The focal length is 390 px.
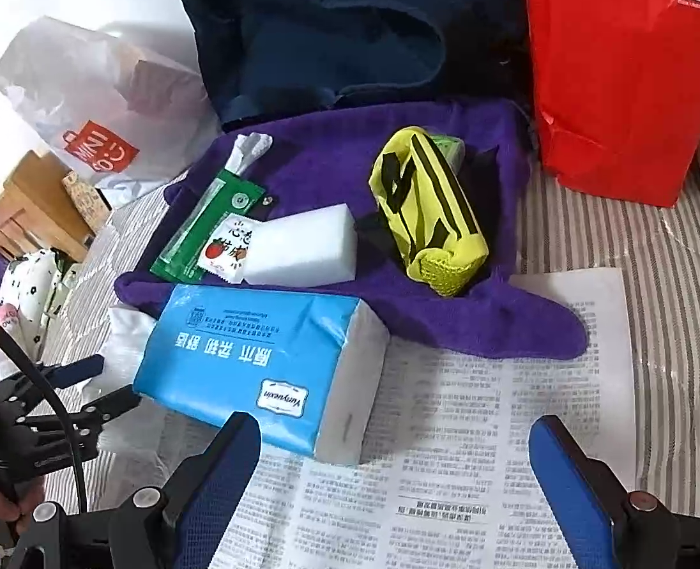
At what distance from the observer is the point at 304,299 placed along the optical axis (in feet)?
0.71

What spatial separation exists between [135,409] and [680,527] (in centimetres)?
33.7

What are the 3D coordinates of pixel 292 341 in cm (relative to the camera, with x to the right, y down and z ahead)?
(-3.1, 3.0, 20.3)

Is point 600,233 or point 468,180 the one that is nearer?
point 600,233

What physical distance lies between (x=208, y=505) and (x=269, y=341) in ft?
0.44

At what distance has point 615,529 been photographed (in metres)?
0.05

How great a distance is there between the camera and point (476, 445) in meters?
0.20

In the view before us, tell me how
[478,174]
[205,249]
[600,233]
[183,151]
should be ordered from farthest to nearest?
1. [183,151]
2. [205,249]
3. [478,174]
4. [600,233]

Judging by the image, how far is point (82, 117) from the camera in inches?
14.19

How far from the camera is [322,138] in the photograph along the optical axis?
1.249ft

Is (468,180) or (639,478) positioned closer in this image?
(639,478)

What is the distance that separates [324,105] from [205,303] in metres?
0.24

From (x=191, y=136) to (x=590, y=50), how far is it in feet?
1.55

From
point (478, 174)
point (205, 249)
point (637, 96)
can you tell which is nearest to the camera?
point (637, 96)

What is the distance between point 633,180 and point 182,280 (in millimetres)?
385

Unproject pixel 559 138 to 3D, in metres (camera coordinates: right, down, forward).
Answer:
(0.138, -0.102, 0.227)

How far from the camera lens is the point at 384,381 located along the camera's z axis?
9.33 inches

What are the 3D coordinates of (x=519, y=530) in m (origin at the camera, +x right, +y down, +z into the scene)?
(0.085, 0.127, 0.160)

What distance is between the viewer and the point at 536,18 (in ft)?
0.61

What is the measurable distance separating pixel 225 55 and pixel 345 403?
0.44 m

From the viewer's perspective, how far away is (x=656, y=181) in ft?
0.69

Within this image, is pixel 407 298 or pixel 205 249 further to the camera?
pixel 205 249

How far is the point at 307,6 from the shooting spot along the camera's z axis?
1.153 feet
